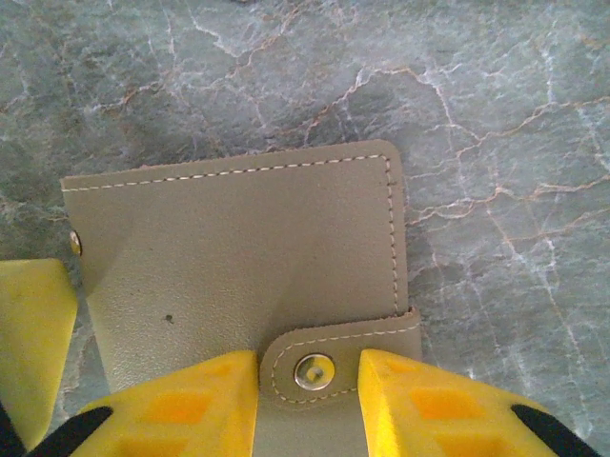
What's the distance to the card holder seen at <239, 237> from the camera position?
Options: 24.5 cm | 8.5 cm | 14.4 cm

8.5 cm

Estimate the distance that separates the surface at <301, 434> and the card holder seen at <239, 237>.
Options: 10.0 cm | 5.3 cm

5.3 cm

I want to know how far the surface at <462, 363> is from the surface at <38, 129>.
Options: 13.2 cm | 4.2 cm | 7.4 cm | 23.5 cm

13.2 cm

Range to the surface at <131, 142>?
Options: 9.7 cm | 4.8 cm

9.7 cm

